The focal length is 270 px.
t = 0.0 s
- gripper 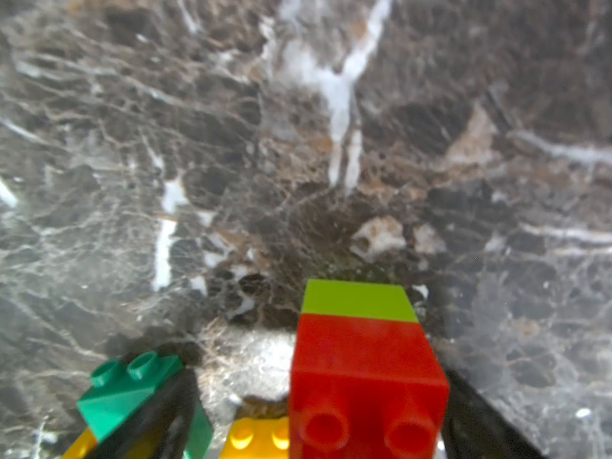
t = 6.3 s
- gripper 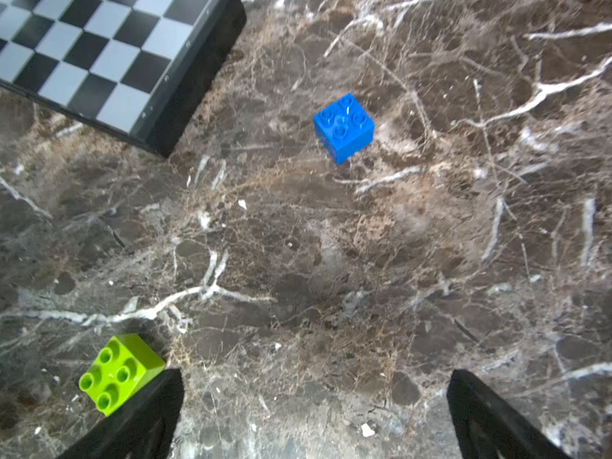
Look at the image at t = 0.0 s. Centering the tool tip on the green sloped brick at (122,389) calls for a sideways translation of 0.065m left.
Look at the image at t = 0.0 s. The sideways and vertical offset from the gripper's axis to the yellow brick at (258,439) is 0.022m left and 0.025m down.
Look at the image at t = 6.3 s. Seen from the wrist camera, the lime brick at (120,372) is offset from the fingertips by 0.116m left.
